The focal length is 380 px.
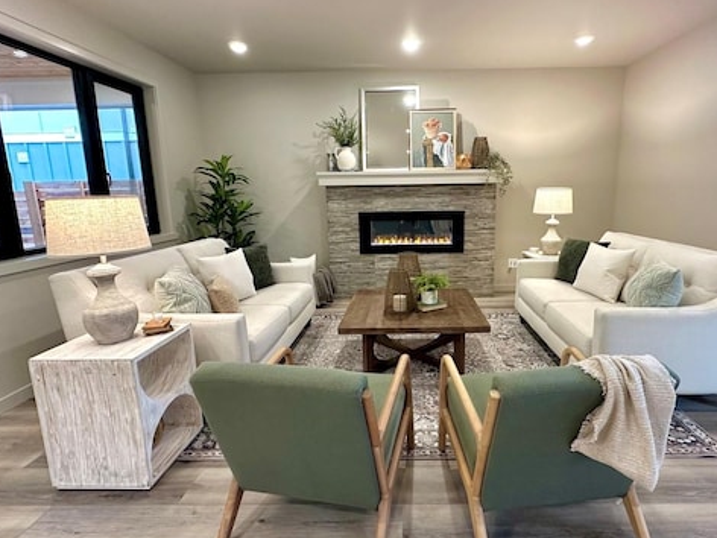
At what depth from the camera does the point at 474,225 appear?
440 centimetres

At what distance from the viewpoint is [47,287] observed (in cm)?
291

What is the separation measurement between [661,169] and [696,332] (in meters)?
2.38

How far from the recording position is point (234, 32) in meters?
3.37

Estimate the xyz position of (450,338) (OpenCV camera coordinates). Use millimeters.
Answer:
(697, 505, 2743)

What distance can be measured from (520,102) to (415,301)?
3.10 meters

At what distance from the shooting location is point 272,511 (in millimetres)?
1647

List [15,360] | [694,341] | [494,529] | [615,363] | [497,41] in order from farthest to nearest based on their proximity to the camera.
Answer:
[497,41] > [15,360] > [694,341] > [494,529] > [615,363]

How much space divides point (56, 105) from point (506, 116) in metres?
4.21

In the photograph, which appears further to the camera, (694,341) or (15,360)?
(15,360)

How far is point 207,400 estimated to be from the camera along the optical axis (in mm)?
1227

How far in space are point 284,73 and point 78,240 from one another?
3543mm

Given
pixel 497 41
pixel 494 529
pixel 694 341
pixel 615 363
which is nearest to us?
pixel 615 363

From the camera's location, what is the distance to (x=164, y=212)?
422cm

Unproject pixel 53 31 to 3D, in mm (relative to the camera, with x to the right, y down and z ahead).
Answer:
(-2066, -1649, 2873)

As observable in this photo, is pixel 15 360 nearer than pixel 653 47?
Yes

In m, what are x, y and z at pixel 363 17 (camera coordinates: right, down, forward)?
(0.07, -1.98, 2.97)

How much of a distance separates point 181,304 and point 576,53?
4287 mm

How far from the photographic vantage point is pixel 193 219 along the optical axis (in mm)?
4690

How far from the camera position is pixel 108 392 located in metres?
1.77

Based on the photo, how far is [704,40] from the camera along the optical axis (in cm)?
282

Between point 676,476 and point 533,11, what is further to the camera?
point 533,11

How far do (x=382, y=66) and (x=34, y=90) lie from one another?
3.01 metres
